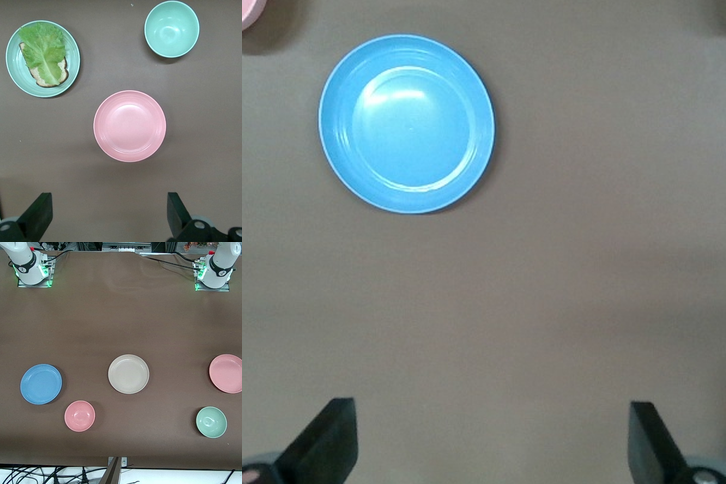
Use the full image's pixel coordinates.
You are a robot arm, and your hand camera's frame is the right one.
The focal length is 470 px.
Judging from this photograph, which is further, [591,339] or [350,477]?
[350,477]

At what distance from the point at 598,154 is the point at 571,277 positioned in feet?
0.52

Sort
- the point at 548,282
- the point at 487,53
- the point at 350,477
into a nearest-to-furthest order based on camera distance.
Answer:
the point at 487,53 < the point at 548,282 < the point at 350,477

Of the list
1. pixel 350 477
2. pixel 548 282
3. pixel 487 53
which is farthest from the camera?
pixel 350 477

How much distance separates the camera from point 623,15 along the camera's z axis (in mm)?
517

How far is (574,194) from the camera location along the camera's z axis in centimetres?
56.3

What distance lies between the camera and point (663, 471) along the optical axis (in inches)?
4.33

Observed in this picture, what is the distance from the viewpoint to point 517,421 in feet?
2.08

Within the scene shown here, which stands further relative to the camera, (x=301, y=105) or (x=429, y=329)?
(x=429, y=329)

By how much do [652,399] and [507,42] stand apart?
19.55 inches

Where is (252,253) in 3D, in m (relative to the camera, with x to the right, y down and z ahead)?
(-0.288, 0.014, 0.605)

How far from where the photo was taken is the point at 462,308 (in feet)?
1.98

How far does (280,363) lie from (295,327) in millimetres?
56

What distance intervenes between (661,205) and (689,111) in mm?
116

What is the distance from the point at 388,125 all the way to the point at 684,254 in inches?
15.63

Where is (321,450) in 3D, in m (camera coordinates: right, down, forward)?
(-0.044, 0.056, 0.129)

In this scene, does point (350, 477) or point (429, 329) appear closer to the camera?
point (429, 329)

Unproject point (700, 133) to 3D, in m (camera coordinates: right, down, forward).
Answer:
(0.261, -0.131, 0.537)

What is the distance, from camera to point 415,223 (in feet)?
1.92

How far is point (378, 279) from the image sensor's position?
23.71 inches

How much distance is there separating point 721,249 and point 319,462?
0.56 metres

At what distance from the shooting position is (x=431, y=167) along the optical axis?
22.10 inches

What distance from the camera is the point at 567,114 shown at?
0.54 m
